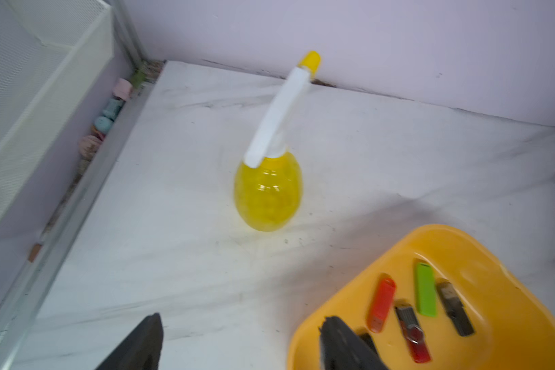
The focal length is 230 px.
Which direction, left or right, aligns the end effector with the yellow spray bottle near (268, 193)? Use a full sentence.
The yellow spray bottle near (268, 193) is positioned to the gripper's right.
L/R offset to the box near (515, 338) from the tips? Use a full sentence.
The lateral move that lines the hand up with the box near (515, 338) is 28.8 cm to the right.
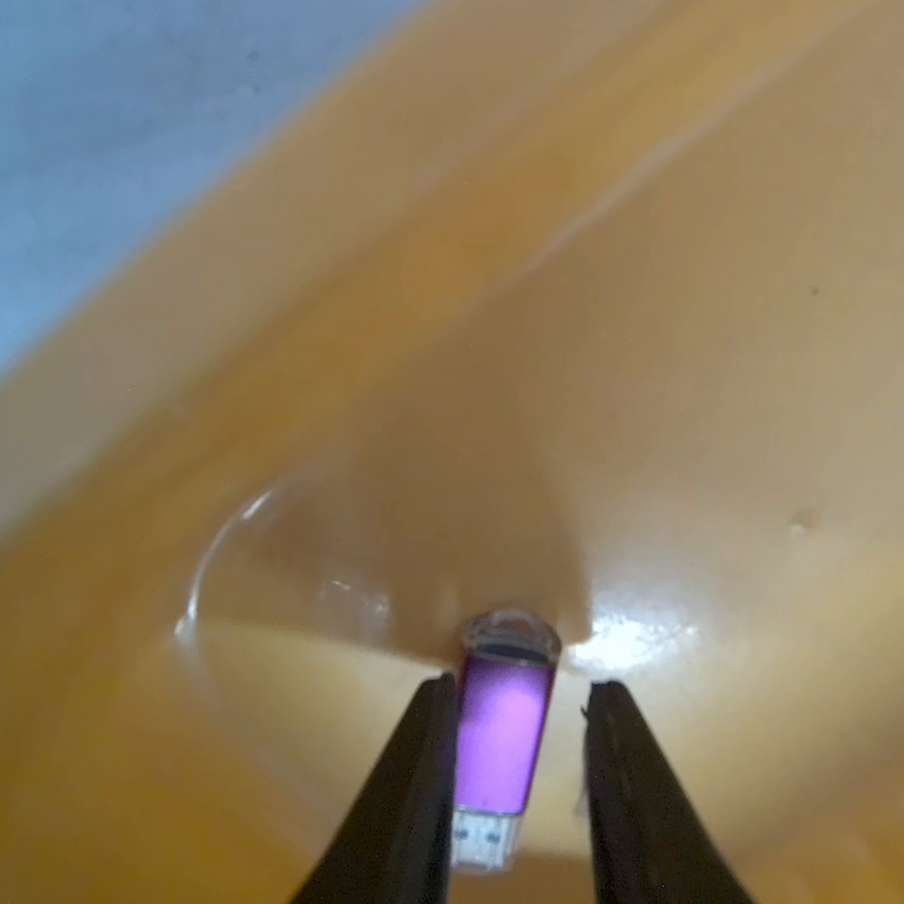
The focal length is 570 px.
Which direction, left or right, aligns the end effector with the shallow yellow plastic storage box near (872, 332)? Use a full sentence.
The shallow yellow plastic storage box near (872, 332) is positioned to the gripper's right.
